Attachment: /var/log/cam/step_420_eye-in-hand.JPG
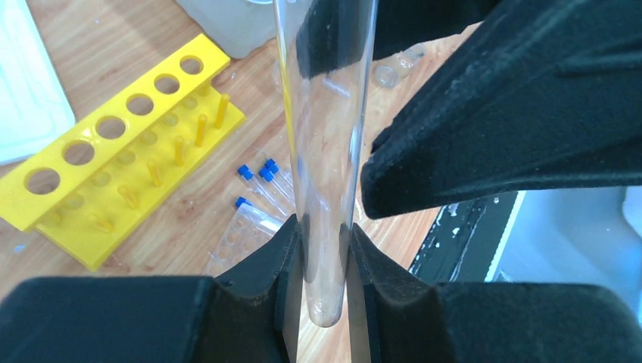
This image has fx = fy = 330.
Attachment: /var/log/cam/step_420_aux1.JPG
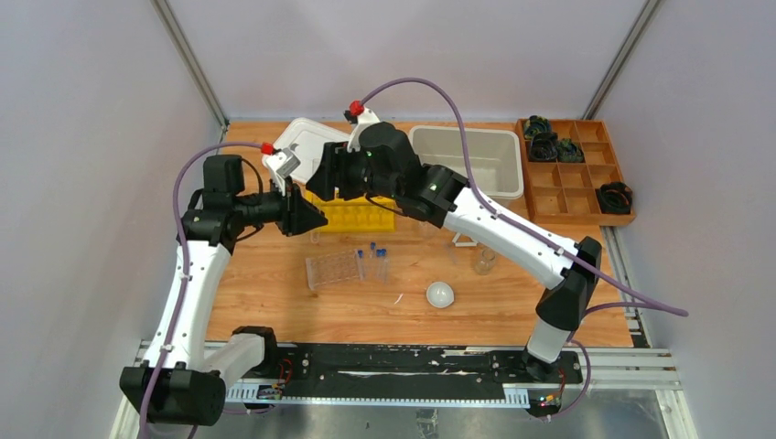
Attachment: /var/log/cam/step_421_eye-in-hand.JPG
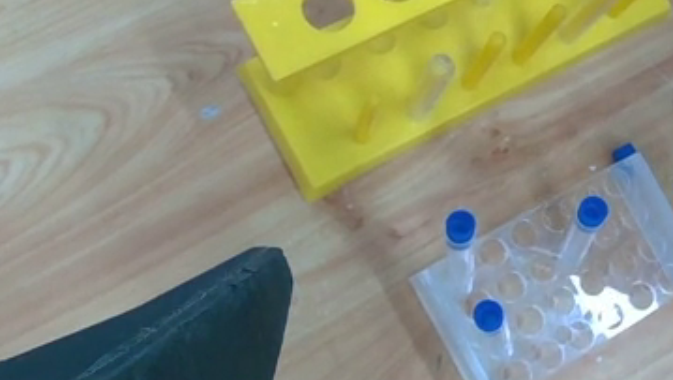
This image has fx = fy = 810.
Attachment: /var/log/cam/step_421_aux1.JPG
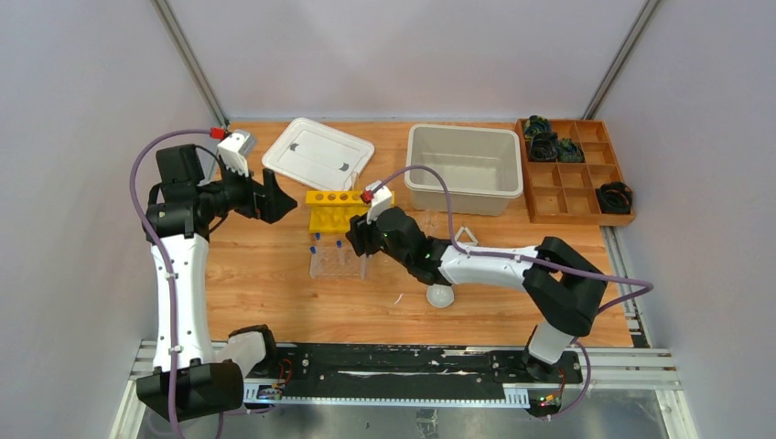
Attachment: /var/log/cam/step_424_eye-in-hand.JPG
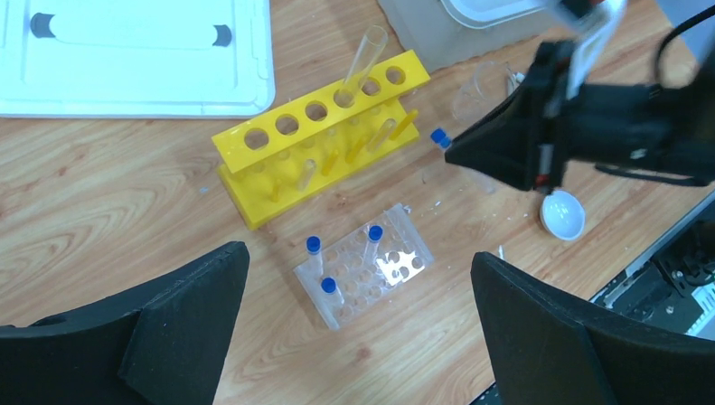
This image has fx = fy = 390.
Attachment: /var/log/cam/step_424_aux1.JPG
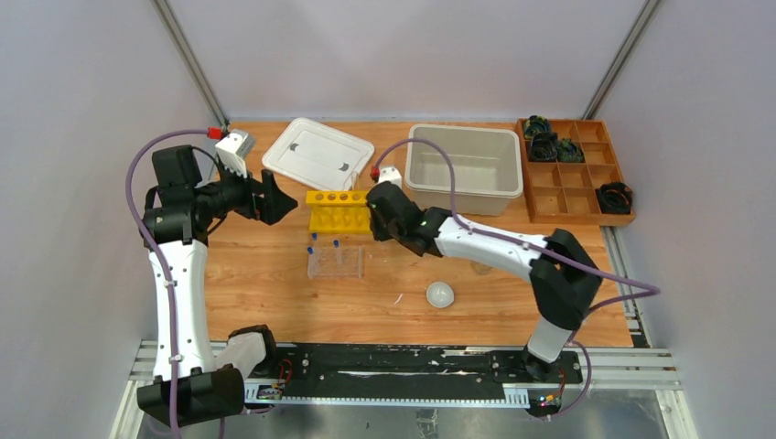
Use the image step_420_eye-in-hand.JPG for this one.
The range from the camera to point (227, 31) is 38 cm.
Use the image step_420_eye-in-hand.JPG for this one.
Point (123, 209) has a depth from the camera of 33 cm.
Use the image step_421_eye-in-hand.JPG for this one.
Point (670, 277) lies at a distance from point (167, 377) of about 37 cm.
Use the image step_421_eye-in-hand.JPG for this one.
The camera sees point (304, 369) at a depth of 41 cm.
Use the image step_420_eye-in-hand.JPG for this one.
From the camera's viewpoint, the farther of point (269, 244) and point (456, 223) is point (456, 223).
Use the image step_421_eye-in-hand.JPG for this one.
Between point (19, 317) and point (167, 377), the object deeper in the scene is point (19, 317).
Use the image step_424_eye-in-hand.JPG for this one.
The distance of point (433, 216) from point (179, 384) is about 41 cm.
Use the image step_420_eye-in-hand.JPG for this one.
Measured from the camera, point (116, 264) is 33 cm away.
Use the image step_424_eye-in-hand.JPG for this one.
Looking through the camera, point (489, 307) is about 13 cm away.
